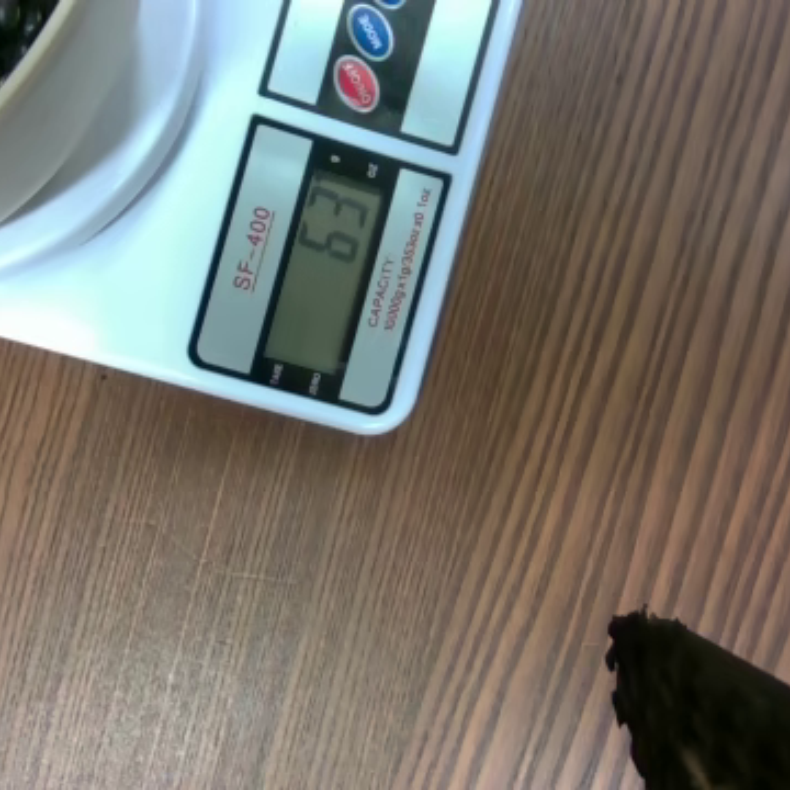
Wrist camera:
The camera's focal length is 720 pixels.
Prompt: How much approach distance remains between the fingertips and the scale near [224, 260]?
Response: Approx. 11.2 cm.

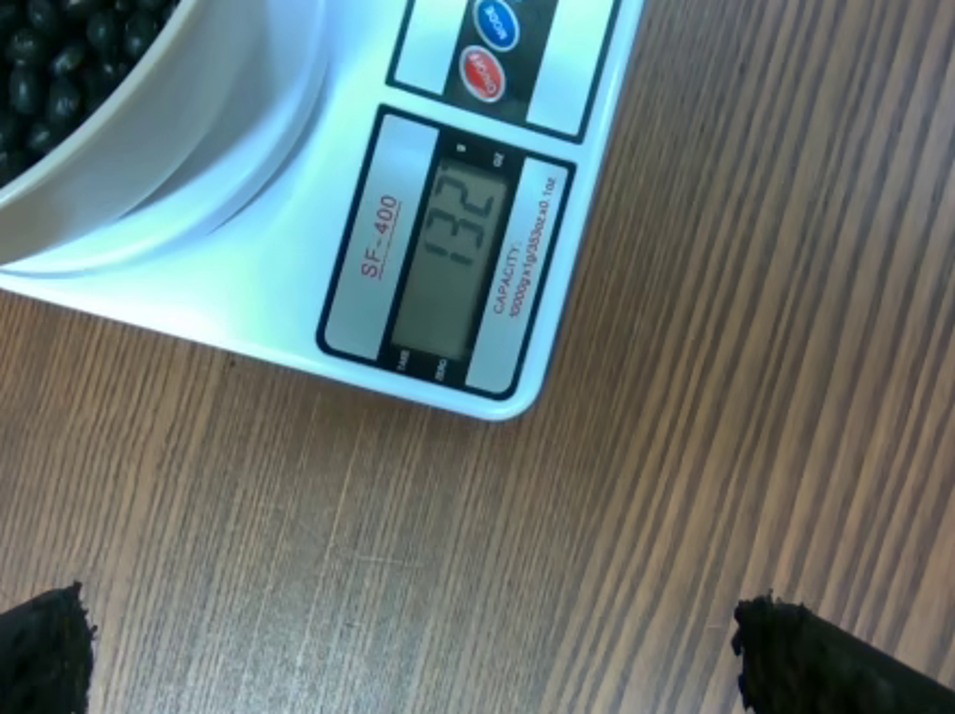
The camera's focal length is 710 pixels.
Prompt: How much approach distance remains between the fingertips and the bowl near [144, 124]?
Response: Approx. 5.3 cm.

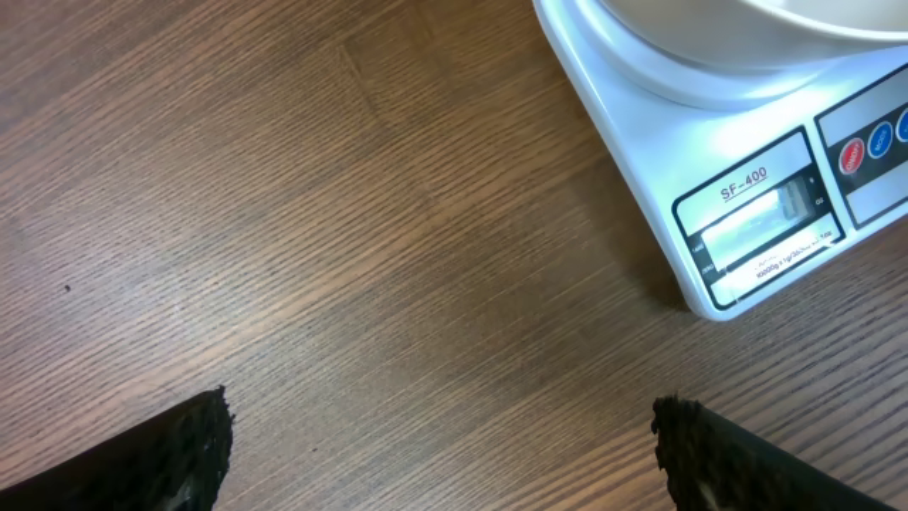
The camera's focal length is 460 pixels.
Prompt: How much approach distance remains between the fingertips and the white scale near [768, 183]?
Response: Approx. 11.9 cm.

